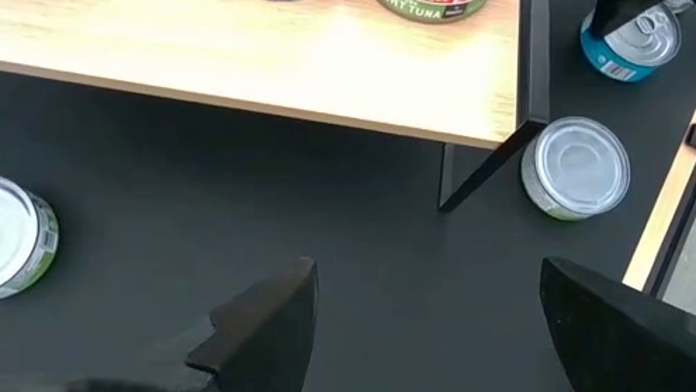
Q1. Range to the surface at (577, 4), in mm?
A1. roughly 448 mm

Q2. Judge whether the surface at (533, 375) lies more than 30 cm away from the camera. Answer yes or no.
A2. yes

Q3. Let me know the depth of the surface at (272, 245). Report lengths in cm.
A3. roughly 36.8 cm

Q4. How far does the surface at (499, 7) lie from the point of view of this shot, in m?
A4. roughly 0.265 m

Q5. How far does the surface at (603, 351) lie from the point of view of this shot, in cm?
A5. roughly 7.6 cm

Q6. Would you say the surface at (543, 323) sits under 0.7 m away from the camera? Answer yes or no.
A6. yes

